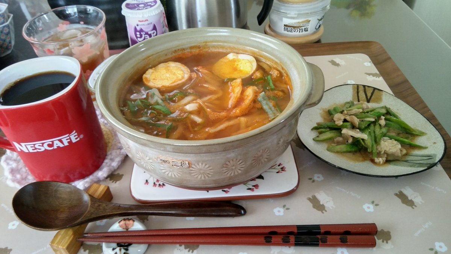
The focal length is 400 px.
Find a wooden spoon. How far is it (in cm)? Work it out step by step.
Location: (90, 208)
Edges: (12, 204), (245, 211)
Apparent size = sqrt((245 - 12)^2 + (211 - 204)^2) = 233 px
Actual size ≈ 18.5 cm
Depth = focal length * actual size / apparent size = 400 * 18.5 / 233 = 31.8 cm
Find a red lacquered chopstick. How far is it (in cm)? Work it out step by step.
Location: (242, 241)
Edges: (78, 239), (373, 241)
Apparent size = sqrt((373 - 78)^2 + (241 - 239)^2) = 295 px
Actual size ≈ 22.2 cm
Depth = focal length * actual size / apparent size = 400 * 22.2 / 295 = 30.1 cm
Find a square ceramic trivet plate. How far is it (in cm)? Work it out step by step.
Location: (250, 189)
Edges: (131, 193), (297, 178)
Apparent size = sqrt((297 - 131)^2 + (193 - 178)^2) = 167 px
Actual size ≈ 14.2 cm
Depth = focal length * actual size / apparent size = 400 * 14.2 / 167 = 34.0 cm
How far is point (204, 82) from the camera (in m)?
0.40
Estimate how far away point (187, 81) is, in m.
0.40
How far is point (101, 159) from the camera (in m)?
0.37
